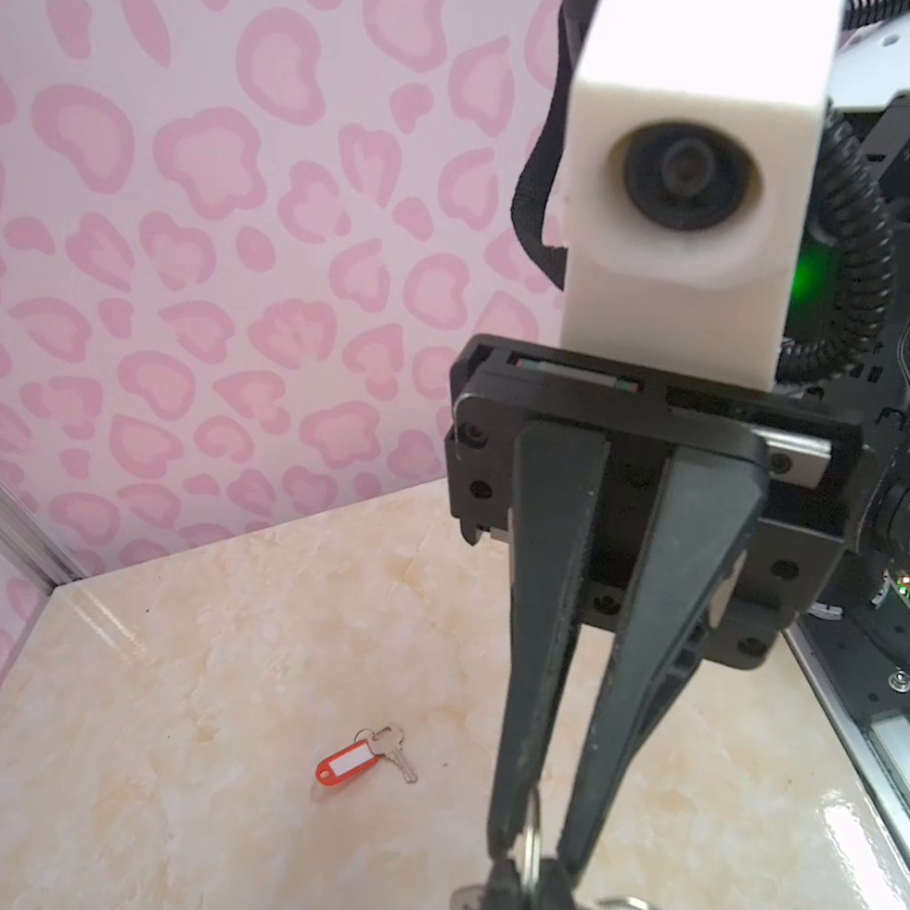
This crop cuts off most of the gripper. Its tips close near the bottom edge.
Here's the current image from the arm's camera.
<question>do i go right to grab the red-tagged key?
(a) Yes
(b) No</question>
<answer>b</answer>
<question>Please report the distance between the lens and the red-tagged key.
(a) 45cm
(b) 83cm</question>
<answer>a</answer>
